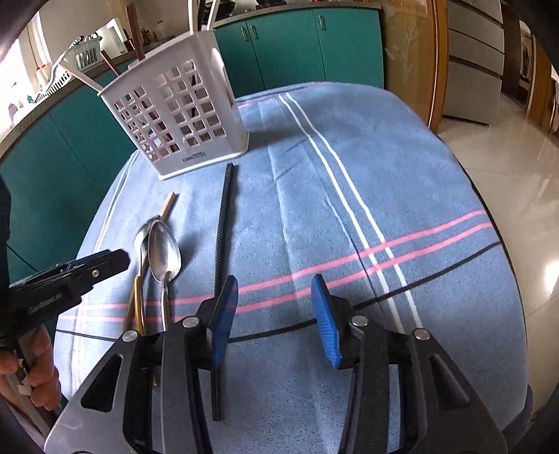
- the spot at pixel x=281, y=203 observed depth: 7.5 inches
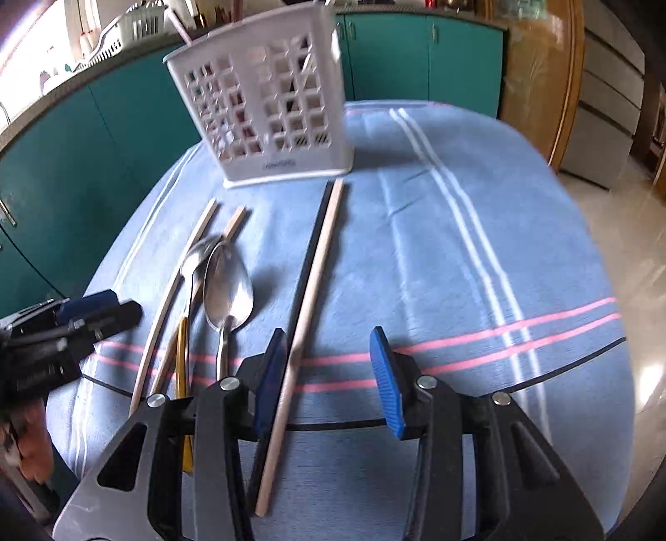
- the spot at pixel x=466, y=387 observed depth: 4.2 inches
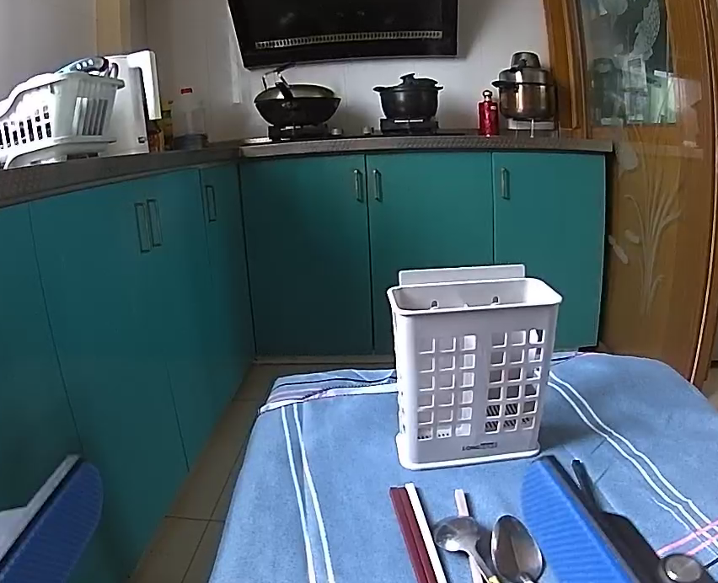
- the spot at pixel x=675, y=506 observed depth: 14.2 inches
